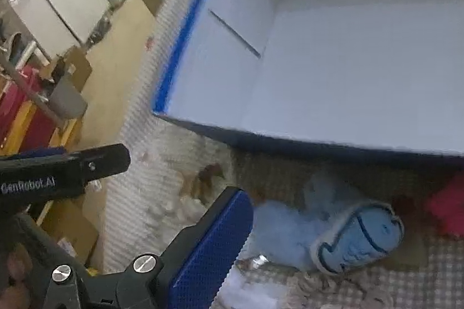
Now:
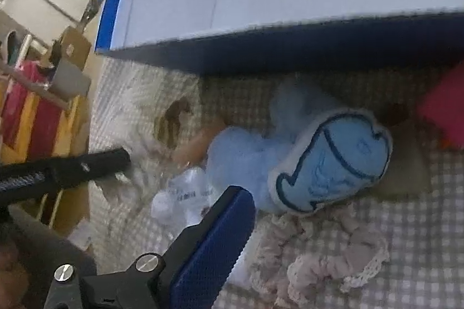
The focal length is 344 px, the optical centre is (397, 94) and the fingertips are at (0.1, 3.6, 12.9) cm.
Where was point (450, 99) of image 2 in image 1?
[447, 201]
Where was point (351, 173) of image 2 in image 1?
[373, 247]
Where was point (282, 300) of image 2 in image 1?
out of view
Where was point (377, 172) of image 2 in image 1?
[391, 248]
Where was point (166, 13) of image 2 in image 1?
[211, 89]
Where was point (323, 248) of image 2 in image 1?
[341, 301]
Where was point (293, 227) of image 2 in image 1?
[320, 283]
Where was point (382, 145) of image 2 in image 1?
[397, 229]
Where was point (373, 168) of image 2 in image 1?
[389, 245]
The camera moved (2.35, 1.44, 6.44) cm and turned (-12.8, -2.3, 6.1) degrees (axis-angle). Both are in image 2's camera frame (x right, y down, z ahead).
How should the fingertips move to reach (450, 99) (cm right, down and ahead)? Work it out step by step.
Match in image 1: (447, 201)
Lens distortion: too large to triangulate
Estimated depth ≈ 17.5 cm
Right of the camera = (x - centre x) · depth / focal length = (450 - 397) · 17.5 / 344 = 2.7 cm
Down from the camera = (y - centre y) · depth / focal length = (99 - 94) · 17.5 / 344 = 0.3 cm
From the fingertips = (right, down, depth) - fingertips = (2.7, 0.3, 17.5) - (0.1, 3.6, 12.9) = (2.6, -3.3, 4.6) cm
Between the fingers? no
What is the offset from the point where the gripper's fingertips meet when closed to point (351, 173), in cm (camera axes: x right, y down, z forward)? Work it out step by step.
Match in image 1: (373, 247)
Lens distortion: noticeable, but triangulation still works here
Corrected for the turn = (373, 247) rotated by (12.8, 2.3, -6.1) degrees = (399, 163)
Parallax in x = 399 - 351 = 48 px
Pixels from centre = 399 - 397 = 2 px
Depth = (focal length · move right - pixels from centre · move ahead) / parallax = (344 · 2.35 - 2 · 6.44) / 48 = (808.4 - 12.88) / 48 = 795.52 / 48 = 16.6 cm
Right of the camera = (x - centre x) · depth / focal length = (351 - 397) · 16.6 / 344 = -2.2 cm
Down from the camera = (y - centre y) · depth / focal length = (173 - 94) · 16.6 / 344 = 3.8 cm
From the fingertips = (right, down, depth) - fingertips = (-2.2, 3.8, 16.6) - (0.1, 3.6, 12.9) = (-2.3, 0.2, 3.7) cm
Between the fingers? no
